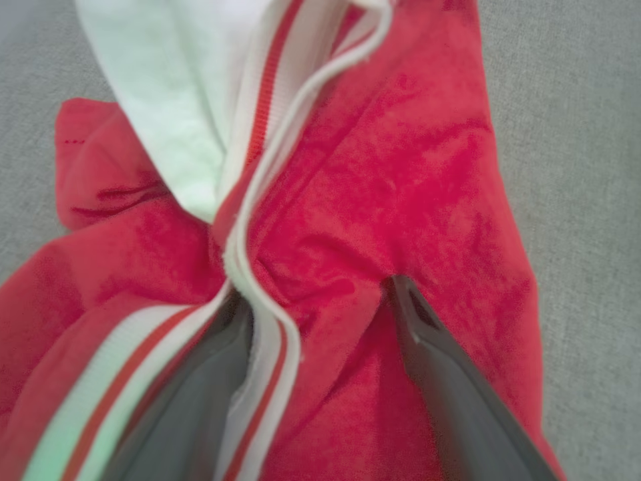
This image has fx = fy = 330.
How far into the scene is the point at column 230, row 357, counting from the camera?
The camera is 3.0 inches from the point at column 230, row 357.
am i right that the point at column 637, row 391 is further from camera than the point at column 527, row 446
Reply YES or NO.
YES
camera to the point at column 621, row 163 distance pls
Looks like 5.6 inches.
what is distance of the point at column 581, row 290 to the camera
The camera is 4.6 inches from the point at column 581, row 290.
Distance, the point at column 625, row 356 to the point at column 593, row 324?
That's roughly 0.7 inches.
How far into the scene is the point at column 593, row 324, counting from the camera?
That's 4.5 inches.
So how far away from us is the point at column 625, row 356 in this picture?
Roughly 4.4 inches.
